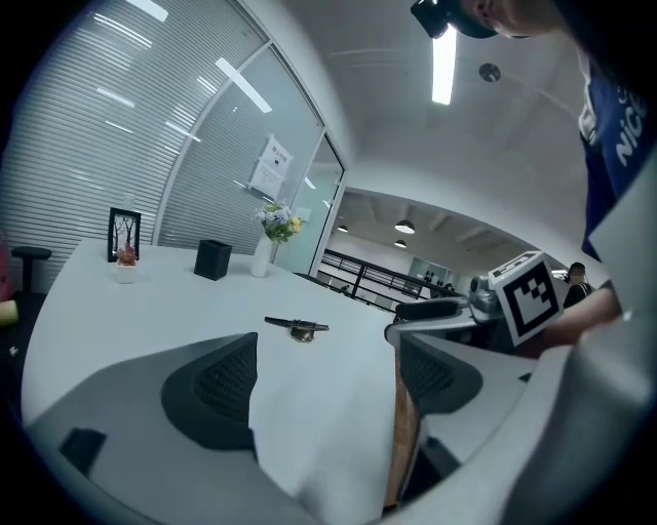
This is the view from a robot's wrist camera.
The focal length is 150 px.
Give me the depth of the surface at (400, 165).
Around 213.1 centimeters

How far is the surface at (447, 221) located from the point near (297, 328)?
Around 489.7 centimeters

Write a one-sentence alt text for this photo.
A fisheye view from a gripper over a white table in an office with frosted glass walls and a person at the right.

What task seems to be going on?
Handling tabletop items with a gripper

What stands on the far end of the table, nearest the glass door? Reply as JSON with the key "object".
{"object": "white vase of flowers"}

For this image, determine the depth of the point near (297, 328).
Around 33.3 centimeters

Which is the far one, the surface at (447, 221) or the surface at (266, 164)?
The surface at (447, 221)

